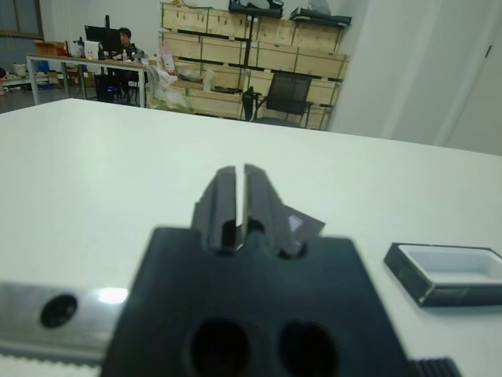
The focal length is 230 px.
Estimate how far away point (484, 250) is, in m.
0.205
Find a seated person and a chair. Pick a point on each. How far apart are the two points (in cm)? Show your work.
Seated person: pixel (124, 39), depth ~ 322.7 cm
Chair: pixel (287, 98), depth ~ 214.2 cm
Gap in the image plane ~ 240.4 cm
Depth gap = 322.7 - 214.2 = 108.5 cm
Straight-line distance = sqrt(gap in the image plane**2 + depth gap**2) = sqrt(240.4**2 + 108.5**2) = 263.8 cm
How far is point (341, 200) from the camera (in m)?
0.305
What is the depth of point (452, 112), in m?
1.841
